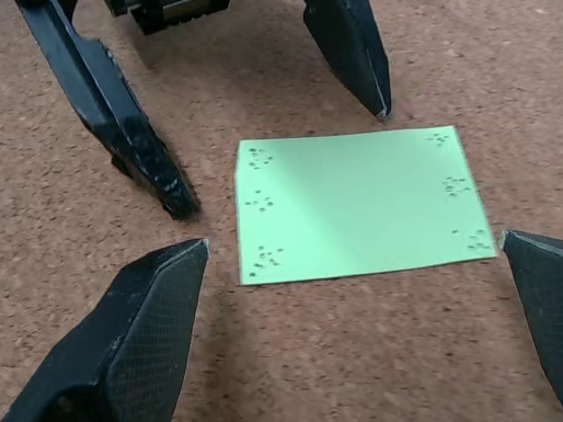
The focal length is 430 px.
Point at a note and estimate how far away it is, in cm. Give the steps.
Location: (358, 205)
Endpoints: (237, 214), (477, 192)
Span in pixels = √((477 − 237)² + (214 − 192)²) = 241 px
Physical span ≈ 7.5 cm
Distance from the camera = focal length × physical span / span in pixels = 430 × 7.5 / 241 = 13.4 cm
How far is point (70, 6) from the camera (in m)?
0.12
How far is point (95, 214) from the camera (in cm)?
12.6
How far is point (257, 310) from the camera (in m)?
0.11
